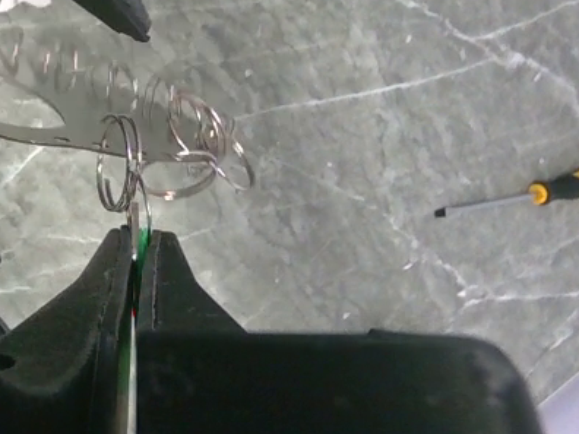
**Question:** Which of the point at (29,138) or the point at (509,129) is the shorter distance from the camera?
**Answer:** point at (29,138)

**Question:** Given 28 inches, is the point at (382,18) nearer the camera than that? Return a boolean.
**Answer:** True

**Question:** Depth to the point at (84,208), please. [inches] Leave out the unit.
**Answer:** 15.5

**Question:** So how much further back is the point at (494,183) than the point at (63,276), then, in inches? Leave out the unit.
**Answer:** 6.8

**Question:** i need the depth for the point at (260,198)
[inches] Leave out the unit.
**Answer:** 18.1

